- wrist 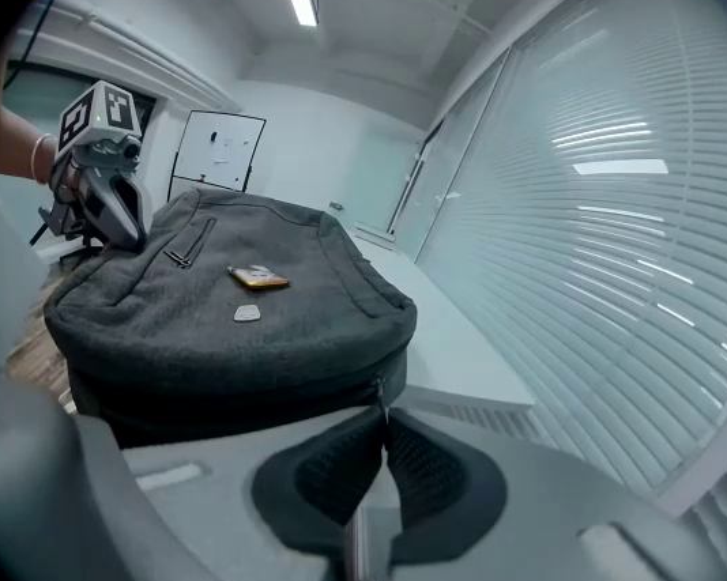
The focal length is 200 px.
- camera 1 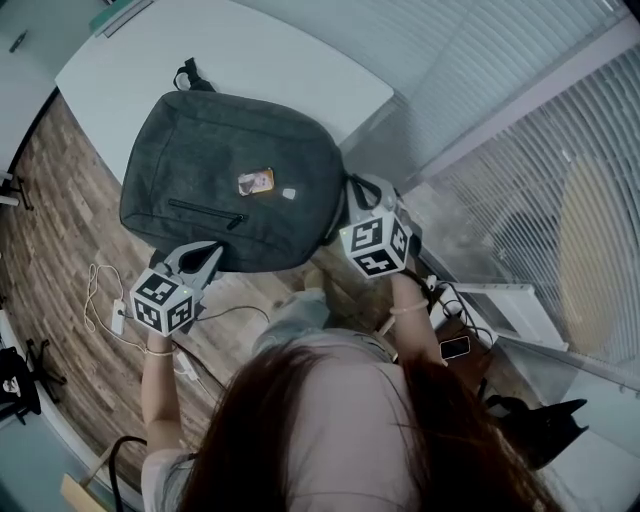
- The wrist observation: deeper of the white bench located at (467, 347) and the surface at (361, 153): The surface at (361, 153).
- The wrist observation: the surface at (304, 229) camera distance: 38.2 cm.
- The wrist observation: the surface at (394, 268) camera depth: 69.3 cm.
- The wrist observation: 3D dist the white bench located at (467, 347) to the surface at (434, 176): 136.4 cm.
